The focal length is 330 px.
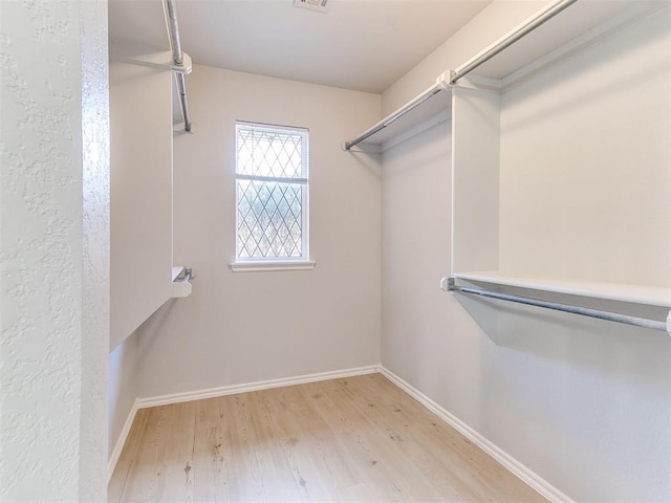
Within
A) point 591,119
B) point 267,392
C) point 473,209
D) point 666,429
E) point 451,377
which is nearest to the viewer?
point 666,429

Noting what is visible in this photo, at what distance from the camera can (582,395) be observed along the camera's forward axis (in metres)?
1.42

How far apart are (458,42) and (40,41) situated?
230 centimetres

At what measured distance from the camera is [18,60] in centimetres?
38

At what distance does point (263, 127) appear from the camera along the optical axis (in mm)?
2717

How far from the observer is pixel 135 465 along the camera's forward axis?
1.78 metres

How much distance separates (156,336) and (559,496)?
2568 millimetres

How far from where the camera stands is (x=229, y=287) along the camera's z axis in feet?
8.57

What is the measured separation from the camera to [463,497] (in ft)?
5.10

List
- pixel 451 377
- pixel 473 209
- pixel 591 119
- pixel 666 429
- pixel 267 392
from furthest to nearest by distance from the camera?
pixel 267 392
pixel 451 377
pixel 473 209
pixel 591 119
pixel 666 429

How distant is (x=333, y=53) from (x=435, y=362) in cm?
231

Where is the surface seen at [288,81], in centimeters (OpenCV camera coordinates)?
(-39, -141, 273)

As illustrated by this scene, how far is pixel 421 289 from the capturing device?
8.16ft

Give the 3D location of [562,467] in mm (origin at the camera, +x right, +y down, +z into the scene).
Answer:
(1034, 986, 1504)

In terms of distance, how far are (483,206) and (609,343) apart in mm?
807

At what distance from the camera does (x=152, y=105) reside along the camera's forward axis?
61.6 inches

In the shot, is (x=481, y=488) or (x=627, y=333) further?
(x=481, y=488)

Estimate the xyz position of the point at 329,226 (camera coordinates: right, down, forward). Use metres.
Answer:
(-0.05, -0.21, 2.88)

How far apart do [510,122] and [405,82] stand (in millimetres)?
1185

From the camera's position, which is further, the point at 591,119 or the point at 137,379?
the point at 137,379

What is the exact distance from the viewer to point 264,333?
2717 millimetres

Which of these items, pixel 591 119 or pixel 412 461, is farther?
pixel 412 461

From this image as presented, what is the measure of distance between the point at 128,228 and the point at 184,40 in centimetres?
145
